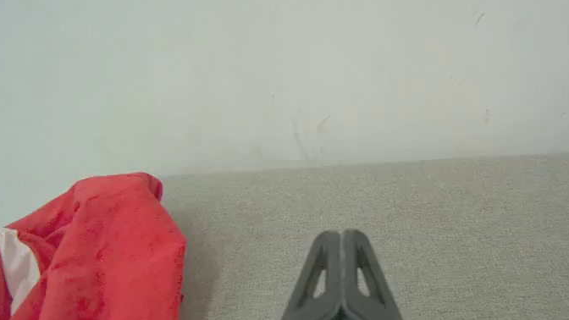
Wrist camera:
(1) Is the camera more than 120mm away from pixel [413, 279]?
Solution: yes
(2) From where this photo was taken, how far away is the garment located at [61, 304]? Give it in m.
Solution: approximately 0.26m
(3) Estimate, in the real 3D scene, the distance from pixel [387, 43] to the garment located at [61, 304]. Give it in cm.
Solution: approximately 43cm
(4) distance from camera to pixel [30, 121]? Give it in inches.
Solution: approximately 24in
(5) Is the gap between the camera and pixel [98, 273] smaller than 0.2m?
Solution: no
